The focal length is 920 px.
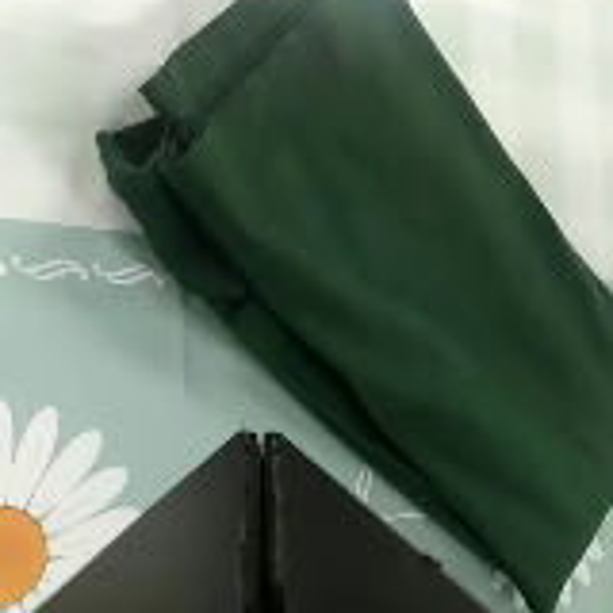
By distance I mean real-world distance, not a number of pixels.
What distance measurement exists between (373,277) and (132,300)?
0.384 ft

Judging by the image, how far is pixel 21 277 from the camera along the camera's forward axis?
0.367m

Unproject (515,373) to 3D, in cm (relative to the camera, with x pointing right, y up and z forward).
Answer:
(11.2, -3.6, 49.7)

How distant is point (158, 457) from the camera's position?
1.288 ft

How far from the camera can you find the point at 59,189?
38.2cm

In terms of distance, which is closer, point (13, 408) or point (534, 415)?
point (13, 408)

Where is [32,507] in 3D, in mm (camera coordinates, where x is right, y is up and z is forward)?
(-108, -79, 358)

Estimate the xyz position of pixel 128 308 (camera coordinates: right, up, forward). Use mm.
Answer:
(-76, -1, 393)

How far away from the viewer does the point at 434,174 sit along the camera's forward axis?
1.553 feet

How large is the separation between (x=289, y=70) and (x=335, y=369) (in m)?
0.141

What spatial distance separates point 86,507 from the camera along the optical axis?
1.217 ft

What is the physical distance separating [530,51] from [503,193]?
0.117m

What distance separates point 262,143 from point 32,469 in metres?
0.171

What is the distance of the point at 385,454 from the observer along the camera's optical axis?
45.8 centimetres

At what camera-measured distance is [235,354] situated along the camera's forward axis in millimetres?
421

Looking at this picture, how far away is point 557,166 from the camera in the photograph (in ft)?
1.879

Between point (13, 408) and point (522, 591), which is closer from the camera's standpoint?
point (13, 408)

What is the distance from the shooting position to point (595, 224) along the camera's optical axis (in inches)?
23.15

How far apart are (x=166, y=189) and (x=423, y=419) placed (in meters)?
0.167

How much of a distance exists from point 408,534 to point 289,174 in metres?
0.192
